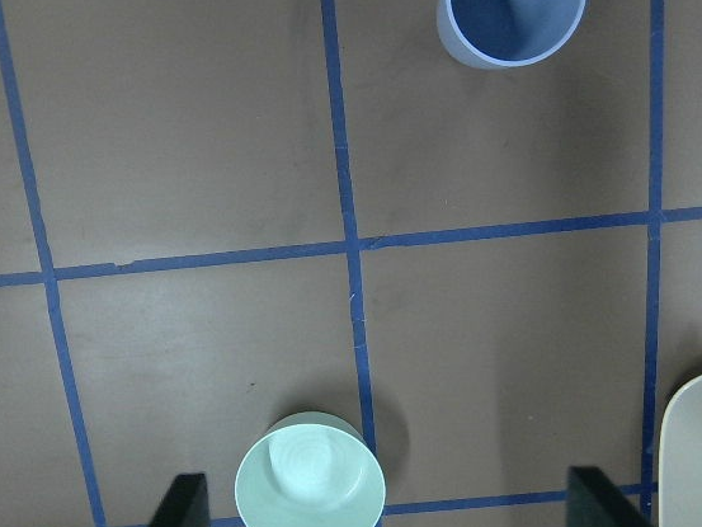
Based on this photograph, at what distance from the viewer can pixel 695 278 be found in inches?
18.43

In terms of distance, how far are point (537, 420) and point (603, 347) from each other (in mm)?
81

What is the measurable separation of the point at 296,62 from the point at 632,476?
438 mm

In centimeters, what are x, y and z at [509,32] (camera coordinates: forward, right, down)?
(42.1, 11.2, -16.3)

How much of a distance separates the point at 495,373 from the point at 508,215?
0.428 feet

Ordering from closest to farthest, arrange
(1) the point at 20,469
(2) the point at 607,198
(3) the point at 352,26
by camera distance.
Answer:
(3) the point at 352,26
(2) the point at 607,198
(1) the point at 20,469

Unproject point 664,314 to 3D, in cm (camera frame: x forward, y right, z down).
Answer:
(47.4, 25.0, 4.1)

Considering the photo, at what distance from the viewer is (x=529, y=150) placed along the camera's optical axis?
1.464 feet

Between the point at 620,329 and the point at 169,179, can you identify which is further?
the point at 620,329

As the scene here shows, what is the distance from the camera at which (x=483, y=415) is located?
0.49m

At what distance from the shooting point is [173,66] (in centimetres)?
43.0

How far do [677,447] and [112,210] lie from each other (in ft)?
1.63

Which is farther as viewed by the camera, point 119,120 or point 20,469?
point 20,469

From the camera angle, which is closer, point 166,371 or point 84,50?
point 84,50

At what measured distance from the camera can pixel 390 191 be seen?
0.45 m

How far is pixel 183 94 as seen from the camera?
435 millimetres

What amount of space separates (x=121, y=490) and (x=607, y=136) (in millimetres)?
491

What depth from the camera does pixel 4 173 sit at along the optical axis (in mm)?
446

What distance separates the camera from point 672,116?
44.1 cm

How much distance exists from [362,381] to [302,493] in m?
0.11

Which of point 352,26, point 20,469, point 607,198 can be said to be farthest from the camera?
point 20,469

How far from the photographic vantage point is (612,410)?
492 mm

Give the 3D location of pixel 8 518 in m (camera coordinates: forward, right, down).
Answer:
(0.511, -0.303, 0.225)
